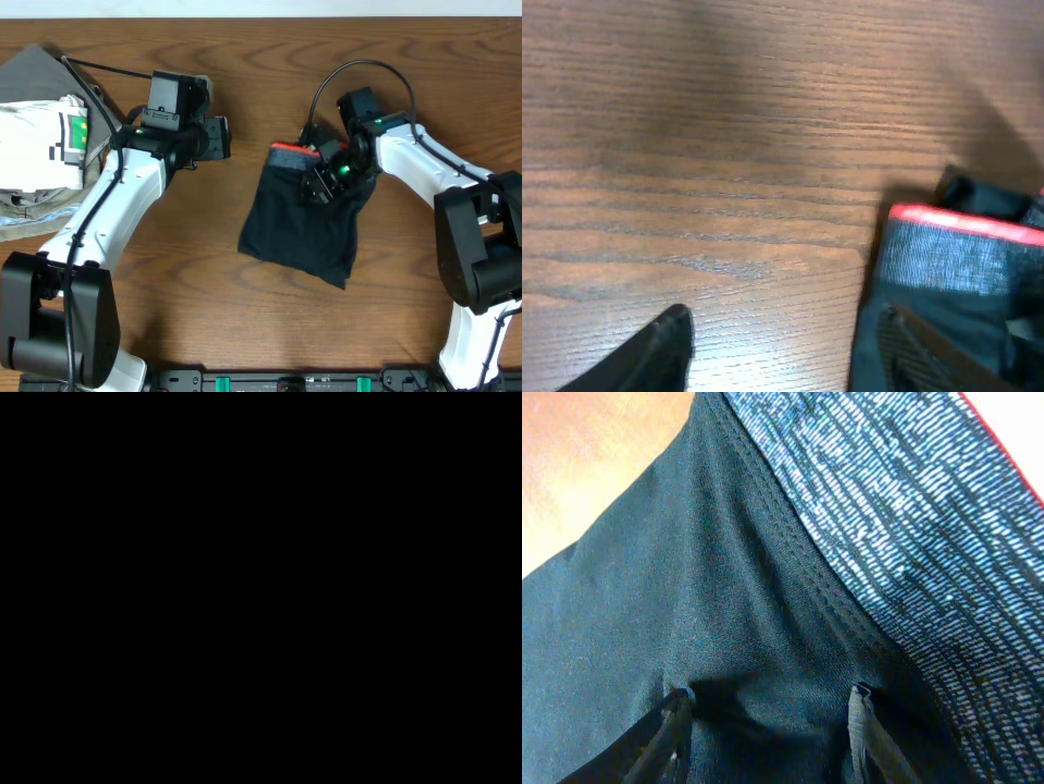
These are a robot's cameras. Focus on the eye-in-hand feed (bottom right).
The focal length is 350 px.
tool tip to the dark fabric at <749, 578> - 39 mm
